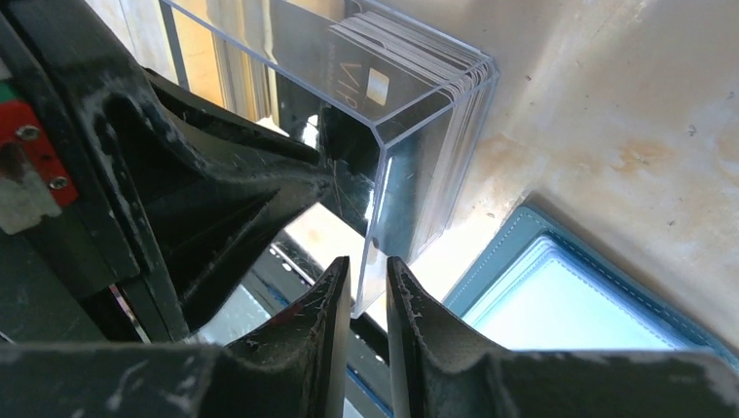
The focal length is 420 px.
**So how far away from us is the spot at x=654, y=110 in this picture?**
About 114 mm from the camera.

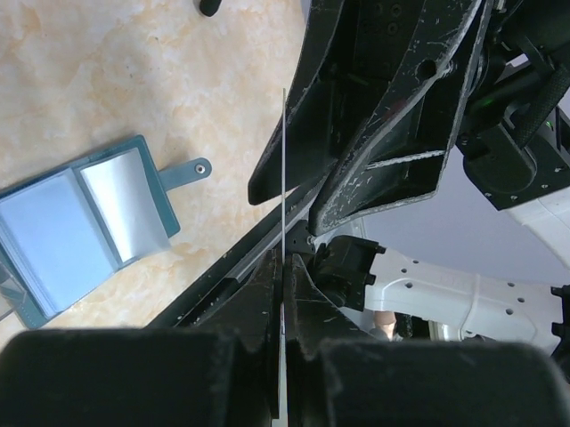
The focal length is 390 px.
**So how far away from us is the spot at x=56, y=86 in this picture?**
About 300 mm from the camera.

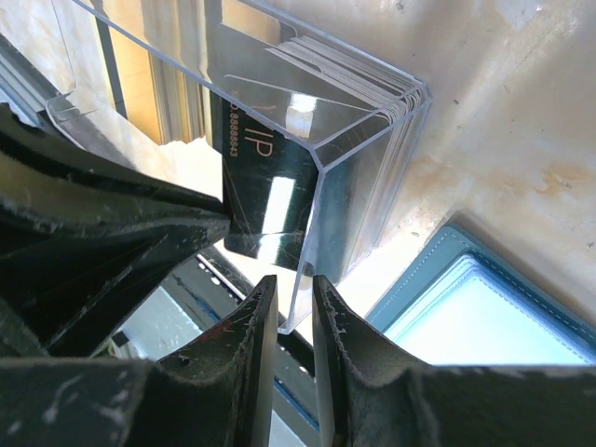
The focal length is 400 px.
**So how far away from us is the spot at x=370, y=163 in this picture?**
About 123 mm from the camera.

